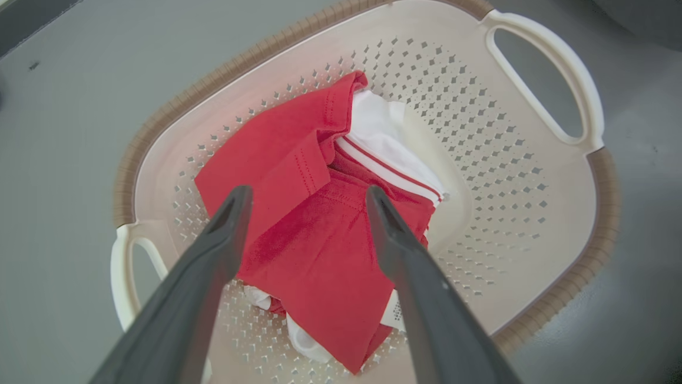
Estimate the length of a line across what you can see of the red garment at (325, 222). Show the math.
Real size ≈ 19.3 cm
Endpoints: (267, 111), (386, 336)
Size in pixels = √((386 - 267)² + (336 - 111)²) = 255 px
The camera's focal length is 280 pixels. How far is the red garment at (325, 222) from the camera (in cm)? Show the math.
Depth = focal length × real size / size in pixels = 280 × 19.3 / 255 = 21.2 cm
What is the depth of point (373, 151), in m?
0.257
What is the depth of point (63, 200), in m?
0.320
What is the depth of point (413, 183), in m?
0.252
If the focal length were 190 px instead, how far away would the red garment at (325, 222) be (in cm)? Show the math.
Depth = focal length × real size / size in pixels = 190 × 19.3 / 255 = 14.4 cm
